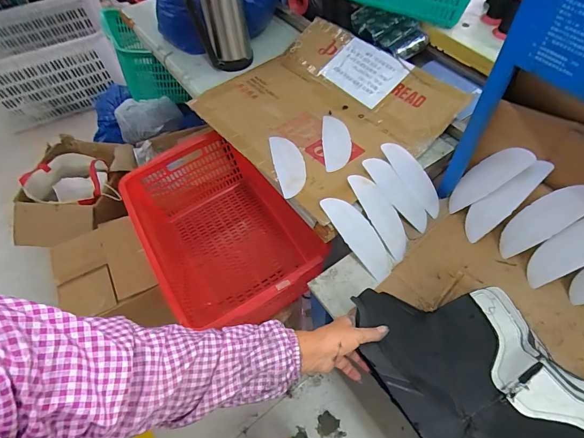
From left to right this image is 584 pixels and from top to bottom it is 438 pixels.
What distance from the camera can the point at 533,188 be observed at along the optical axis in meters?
0.59

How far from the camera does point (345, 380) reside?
1155 millimetres

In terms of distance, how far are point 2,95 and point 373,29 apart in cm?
194.5

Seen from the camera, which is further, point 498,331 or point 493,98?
point 493,98

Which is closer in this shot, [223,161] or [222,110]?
[222,110]

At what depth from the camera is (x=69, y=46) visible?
6.005 feet

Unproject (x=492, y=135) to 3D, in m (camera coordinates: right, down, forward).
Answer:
(0.372, -0.153, 0.609)

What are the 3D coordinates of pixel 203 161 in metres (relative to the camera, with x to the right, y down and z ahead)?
(-0.290, -0.188, 1.155)

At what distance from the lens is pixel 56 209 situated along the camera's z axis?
130.9 cm

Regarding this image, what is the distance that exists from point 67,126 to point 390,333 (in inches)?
91.52

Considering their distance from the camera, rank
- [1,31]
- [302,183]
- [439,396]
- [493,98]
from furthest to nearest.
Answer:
[1,31], [302,183], [493,98], [439,396]

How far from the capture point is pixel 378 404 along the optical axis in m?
1.11

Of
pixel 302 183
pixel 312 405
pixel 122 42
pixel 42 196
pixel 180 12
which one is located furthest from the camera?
pixel 122 42

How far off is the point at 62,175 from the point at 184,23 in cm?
79.4

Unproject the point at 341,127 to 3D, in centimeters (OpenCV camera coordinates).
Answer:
(11.9, -21.5, 80.4)

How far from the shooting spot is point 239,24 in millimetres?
949

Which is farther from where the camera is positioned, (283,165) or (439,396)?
(283,165)

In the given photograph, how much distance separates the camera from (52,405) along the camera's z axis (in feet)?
0.82

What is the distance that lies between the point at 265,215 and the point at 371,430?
811 mm

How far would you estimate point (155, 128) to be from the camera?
4.909 feet

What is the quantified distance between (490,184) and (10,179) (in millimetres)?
2349

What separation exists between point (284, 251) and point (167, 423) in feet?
2.54

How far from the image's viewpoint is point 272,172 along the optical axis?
2.523ft
